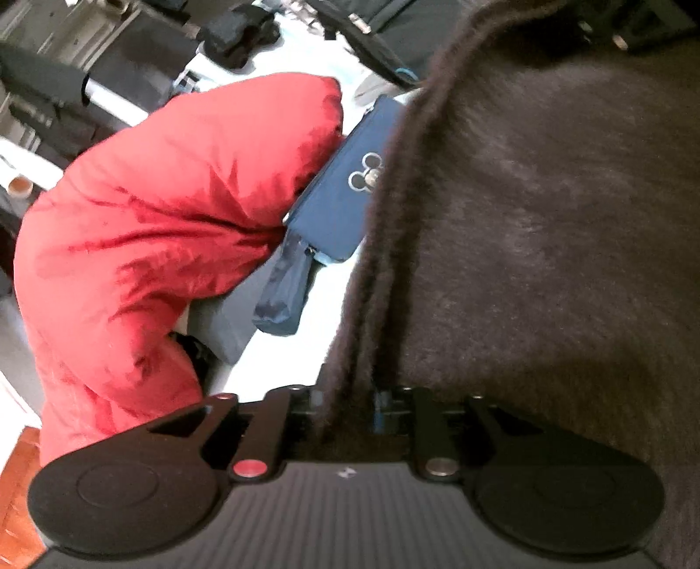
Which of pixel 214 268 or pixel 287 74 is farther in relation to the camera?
pixel 214 268

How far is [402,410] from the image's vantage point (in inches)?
3.77

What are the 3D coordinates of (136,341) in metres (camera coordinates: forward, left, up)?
(0.327, 0.249, -0.053)

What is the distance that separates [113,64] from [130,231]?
92.16 inches

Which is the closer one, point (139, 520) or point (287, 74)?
point (139, 520)

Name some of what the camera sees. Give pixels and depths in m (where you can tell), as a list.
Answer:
- fuzzy dark brown knitted garment [547, 219]
- white mouse-head emblem [358, 181]: 0.329 m

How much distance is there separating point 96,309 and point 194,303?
0.18 meters

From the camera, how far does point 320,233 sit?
334mm

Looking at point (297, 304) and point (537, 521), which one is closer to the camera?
point (537, 521)

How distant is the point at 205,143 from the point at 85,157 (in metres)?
0.26

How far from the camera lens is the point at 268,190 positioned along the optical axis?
0.37 m

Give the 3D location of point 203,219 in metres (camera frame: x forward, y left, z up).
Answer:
(0.435, 0.208, 0.112)

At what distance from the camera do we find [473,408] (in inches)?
3.27

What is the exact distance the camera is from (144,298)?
35.0 cm

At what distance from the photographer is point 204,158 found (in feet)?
1.14

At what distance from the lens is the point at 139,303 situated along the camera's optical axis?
34.0cm

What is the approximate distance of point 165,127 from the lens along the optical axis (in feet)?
1.13

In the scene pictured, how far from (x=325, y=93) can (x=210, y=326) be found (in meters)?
0.38
